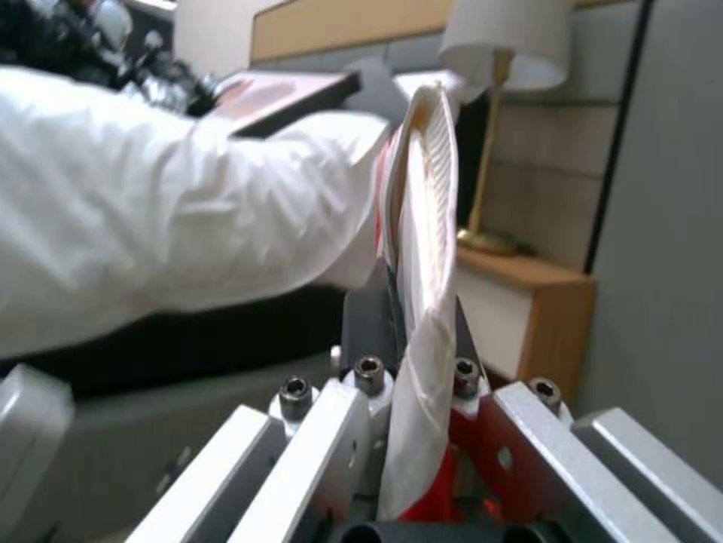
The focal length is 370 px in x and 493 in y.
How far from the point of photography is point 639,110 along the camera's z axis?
2.525ft

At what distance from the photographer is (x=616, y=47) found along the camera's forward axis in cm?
79.2

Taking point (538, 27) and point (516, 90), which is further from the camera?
point (516, 90)

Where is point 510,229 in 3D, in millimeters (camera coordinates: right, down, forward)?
(388, -81, 959)

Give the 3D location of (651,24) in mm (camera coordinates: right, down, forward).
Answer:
(598, -381, 751)

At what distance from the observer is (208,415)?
630 mm

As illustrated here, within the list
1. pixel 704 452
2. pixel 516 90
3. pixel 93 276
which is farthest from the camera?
pixel 516 90

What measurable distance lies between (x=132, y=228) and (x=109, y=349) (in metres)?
0.140

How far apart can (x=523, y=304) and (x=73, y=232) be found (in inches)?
29.66

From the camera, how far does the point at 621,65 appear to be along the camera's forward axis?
30.92 inches

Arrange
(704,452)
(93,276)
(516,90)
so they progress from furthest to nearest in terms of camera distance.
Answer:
(516,90)
(704,452)
(93,276)

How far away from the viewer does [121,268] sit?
0.527 meters

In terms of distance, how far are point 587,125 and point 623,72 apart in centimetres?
9.9

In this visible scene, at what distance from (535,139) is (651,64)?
9.56 inches

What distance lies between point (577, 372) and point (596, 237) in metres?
0.239

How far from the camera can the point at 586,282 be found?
807mm

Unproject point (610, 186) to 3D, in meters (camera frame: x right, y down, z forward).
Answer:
(0.550, -0.140, 0.808)

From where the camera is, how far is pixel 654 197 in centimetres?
75.5

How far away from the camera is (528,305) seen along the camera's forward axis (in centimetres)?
71.9

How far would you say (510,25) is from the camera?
737 mm

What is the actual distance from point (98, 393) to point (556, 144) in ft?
3.277

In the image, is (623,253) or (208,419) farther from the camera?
(623,253)
